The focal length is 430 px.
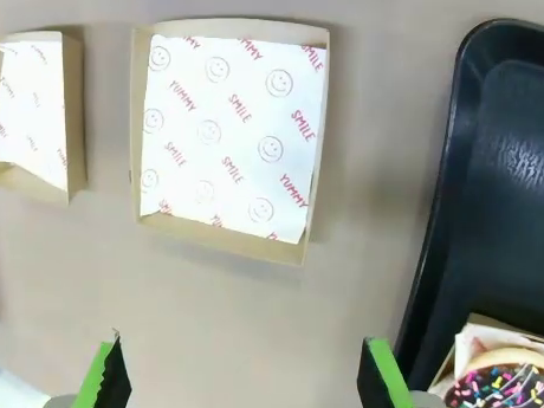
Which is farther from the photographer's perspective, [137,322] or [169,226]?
[137,322]

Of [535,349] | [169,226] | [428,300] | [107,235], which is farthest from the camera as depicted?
[107,235]

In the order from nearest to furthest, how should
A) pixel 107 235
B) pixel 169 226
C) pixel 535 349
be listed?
pixel 535 349 < pixel 169 226 < pixel 107 235

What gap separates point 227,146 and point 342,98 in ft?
0.280

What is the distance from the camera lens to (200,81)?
0.928 feet

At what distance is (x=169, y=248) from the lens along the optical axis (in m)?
0.337

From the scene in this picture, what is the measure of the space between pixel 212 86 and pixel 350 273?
0.158 metres

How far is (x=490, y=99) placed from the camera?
22.1cm

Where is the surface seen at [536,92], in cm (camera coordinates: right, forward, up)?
(15.2, 20.9, 6.5)

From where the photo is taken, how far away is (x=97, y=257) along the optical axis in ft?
1.221

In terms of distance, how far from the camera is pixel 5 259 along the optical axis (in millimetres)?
437

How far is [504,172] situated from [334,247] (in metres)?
0.122

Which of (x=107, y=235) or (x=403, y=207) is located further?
(x=107, y=235)

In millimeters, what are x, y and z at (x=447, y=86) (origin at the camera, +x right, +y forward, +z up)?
(102, 230, 69)

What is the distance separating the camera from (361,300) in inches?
11.42

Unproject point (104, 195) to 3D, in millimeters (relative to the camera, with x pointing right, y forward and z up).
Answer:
(-142, 346, 8)

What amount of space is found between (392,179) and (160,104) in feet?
0.554

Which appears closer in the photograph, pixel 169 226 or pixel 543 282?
pixel 543 282

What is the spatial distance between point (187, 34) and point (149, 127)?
71mm

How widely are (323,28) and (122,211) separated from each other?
216mm

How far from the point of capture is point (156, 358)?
384 mm

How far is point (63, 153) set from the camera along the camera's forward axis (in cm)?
34.0

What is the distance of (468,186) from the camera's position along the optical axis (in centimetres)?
23.9
